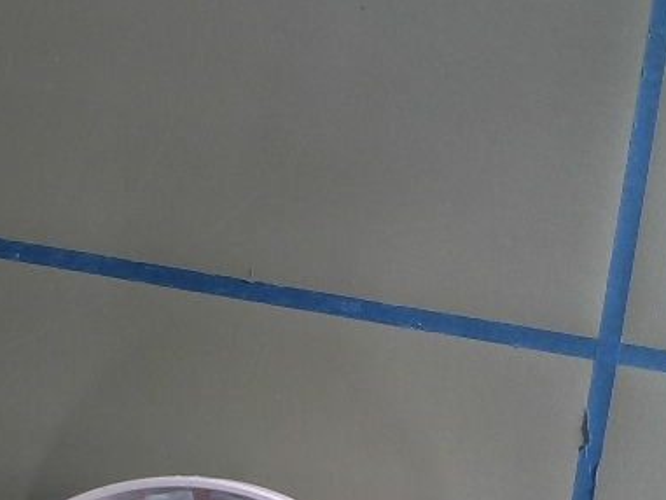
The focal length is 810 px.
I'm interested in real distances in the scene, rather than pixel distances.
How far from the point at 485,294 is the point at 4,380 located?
240 mm

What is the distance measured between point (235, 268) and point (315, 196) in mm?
53

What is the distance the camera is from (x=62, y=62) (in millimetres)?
410

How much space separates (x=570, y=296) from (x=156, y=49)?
0.774 ft

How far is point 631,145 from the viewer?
38.4cm

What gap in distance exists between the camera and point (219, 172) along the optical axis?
399mm

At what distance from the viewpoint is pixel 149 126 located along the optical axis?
0.404 m

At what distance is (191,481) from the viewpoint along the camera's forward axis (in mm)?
290

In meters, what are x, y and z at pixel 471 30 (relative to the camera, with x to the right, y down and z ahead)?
(0.067, -0.106, 0.395)

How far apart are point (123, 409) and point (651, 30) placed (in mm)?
313

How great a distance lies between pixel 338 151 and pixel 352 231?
4.0 cm

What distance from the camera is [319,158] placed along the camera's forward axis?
396 millimetres

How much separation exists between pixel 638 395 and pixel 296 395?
16.1 cm

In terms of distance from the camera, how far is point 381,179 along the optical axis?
1.288 ft

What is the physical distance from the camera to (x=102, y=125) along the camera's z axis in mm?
406

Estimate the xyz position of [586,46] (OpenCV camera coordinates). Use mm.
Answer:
(121, -97, 390)

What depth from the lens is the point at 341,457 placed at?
0.383 metres

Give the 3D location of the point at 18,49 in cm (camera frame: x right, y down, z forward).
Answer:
(-16.0, -10.2, 41.3)
